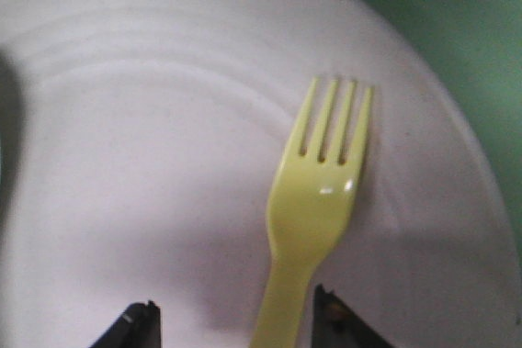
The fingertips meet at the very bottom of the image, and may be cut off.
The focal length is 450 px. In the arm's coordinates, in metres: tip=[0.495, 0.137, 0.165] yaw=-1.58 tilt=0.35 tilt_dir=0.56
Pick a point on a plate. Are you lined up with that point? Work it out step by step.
Plate: pixel (146, 203)
Spot straight below the gripper: (256, 298)
Gap right in the picture ≈ -0.038 m
Gap up in the picture ≈ 0.033 m
Picture right, in the arm's axes = (cos(yaw), sin(yaw)) = (cos(-1.58), sin(-1.58)) = (-0.009, -1.000)
Picture up, in the arm's axes = (-sin(yaw), cos(yaw)) = (1.000, -0.009)
Move = gap right * picture right + gap up * picture up = -0.038 * (-0.009, -1.000) + 0.033 * (1.000, -0.009) = (0.033, 0.038) m
Goal = tip + move = (0.495, 0.137) + (0.033, 0.038) = (0.528, 0.175) m
Length of the move = sqrt(0.033^2 + 0.038^2) = 0.050 m
Lined up (within 0.02 m)? 0.050 >= 0.02, so no
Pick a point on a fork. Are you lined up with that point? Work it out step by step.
Fork: pixel (306, 249)
Spot straight below the gripper: (256, 298)
Gap right in the picture ≈ 0.017 m
Gap up in the picture ≈ 0.017 m
Picture right, in the arm's axes = (cos(yaw), sin(yaw)) = (cos(-1.58), sin(-1.58)) = (-0.009, -1.000)
Picture up, in the arm's axes = (-sin(yaw), cos(yaw)) = (1.000, -0.009)
Move = gap right * picture right + gap up * picture up = 0.017 * (-0.009, -1.000) + 0.017 * (1.000, -0.009) = (0.017, -0.017) m
Goal = tip + move = (0.495, 0.137) + (0.017, -0.017) = (0.512, 0.120) m
Length of the move = sqrt(0.017^2 + (-0.017)^2) = 0.024 m
Lined up (within 0.02 m)? 0.024 >= 0.02, so no
